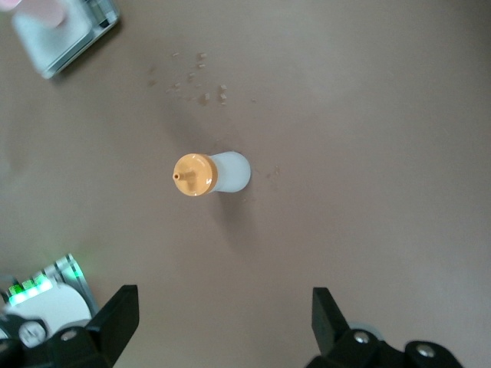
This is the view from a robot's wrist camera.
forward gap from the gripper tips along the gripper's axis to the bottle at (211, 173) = 0.20m.
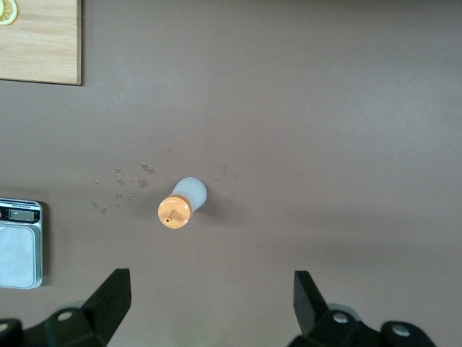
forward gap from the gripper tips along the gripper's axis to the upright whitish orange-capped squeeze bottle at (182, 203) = 0.29m.
